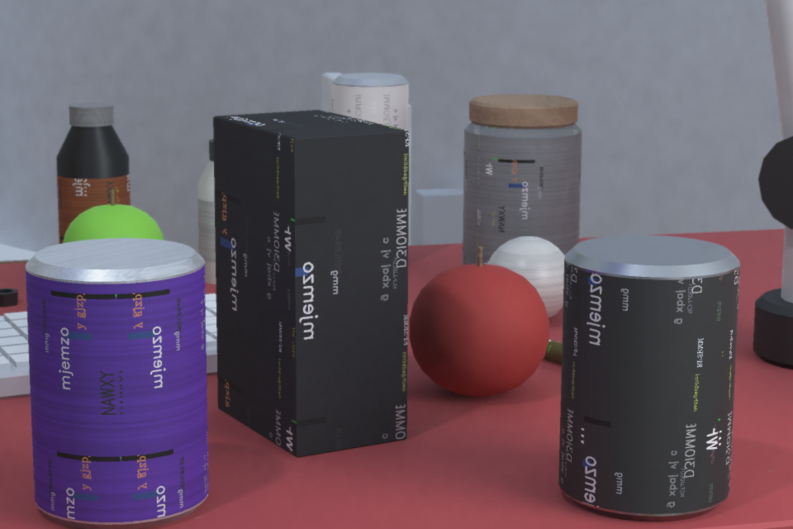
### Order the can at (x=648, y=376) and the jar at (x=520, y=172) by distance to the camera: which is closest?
the can

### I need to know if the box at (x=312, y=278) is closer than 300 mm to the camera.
no

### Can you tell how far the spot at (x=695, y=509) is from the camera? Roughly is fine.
731 mm

